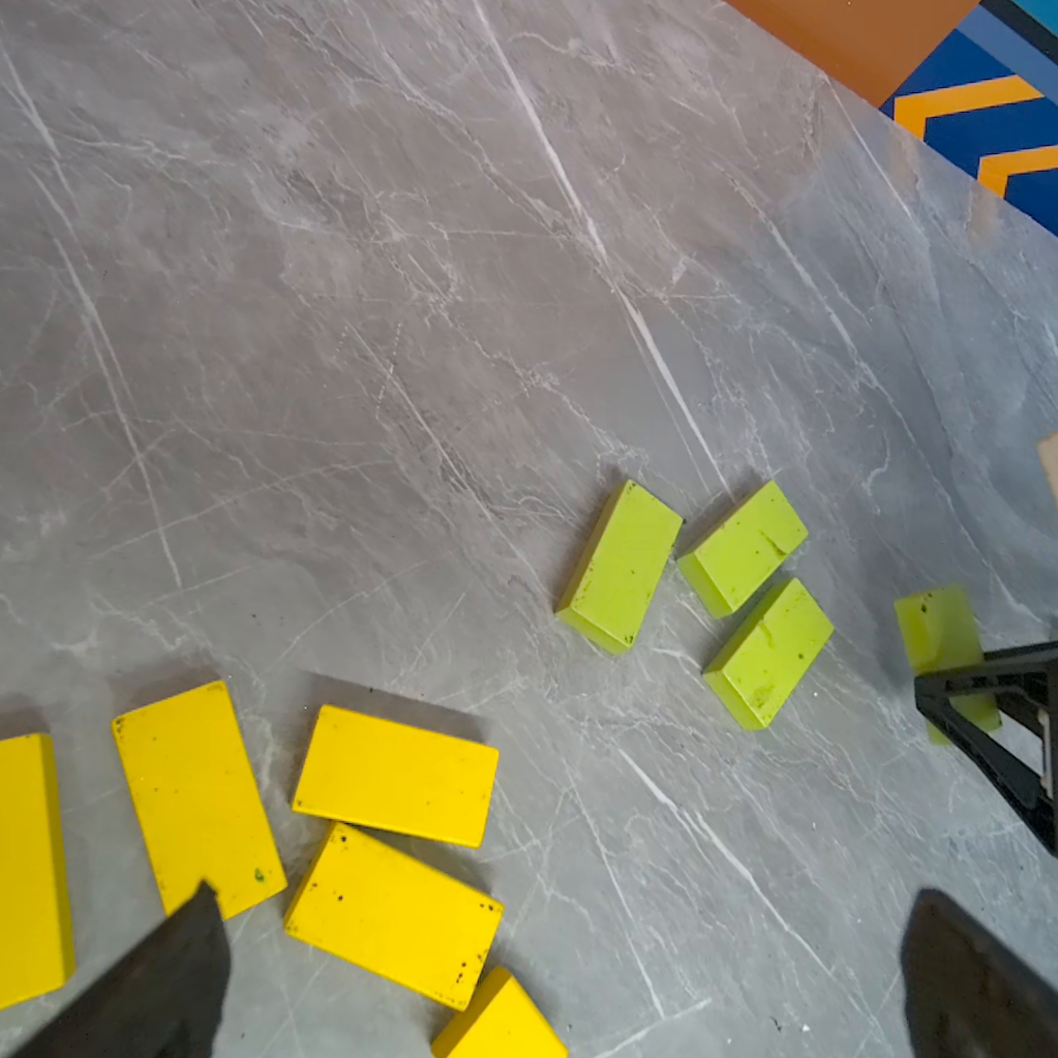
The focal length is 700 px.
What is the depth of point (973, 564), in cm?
38.2
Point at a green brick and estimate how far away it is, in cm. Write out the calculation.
Position in the image: (610, 588)
Opposite edges: (588, 637), (656, 499)
Apparent span = √((656 − 588)² + (637 − 499)²) = 154 px
Actual span ≈ 6.2 cm
Distance = focal length × actual span ÷ apparent span = 700 × 6.2 ÷ 154 = 28.2 cm
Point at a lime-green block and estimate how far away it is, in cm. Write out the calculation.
Position in the image: (755, 674)
Opposite edges: (740, 629), (802, 679)
Apparent span = √((802 − 740)² + (679 − 629)²) = 80 px
Actual span ≈ 3.4 cm
Distance = focal length × actual span ÷ apparent span = 700 × 3.4 ÷ 80 = 29.8 cm
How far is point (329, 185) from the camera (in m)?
0.278
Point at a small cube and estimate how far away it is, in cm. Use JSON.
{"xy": [501, 1050], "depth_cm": 21.0}
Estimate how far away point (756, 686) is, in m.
0.284
